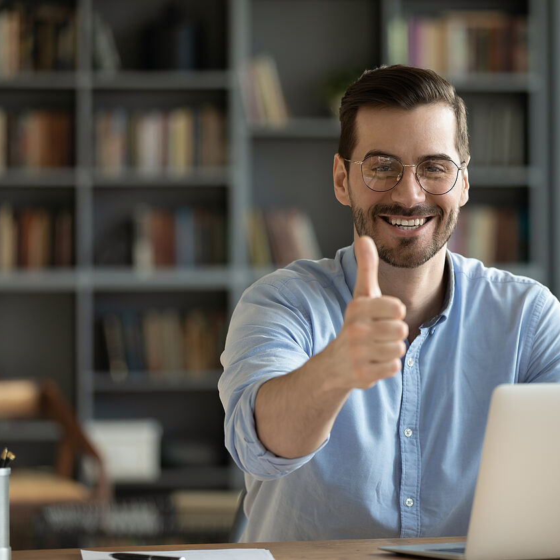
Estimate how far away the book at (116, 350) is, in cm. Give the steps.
Edges: (110, 313), (119, 379)
Real size ~ 15.0 cm
Size in pixels = sqrt((119 - 110)**2 + (379 - 313)**2) = 67 px
Focal length ~ 2350 px
Distance from the camera = focal length * real size / size in pixels = 2350 * 15.0 / 67 = 526.1 cm
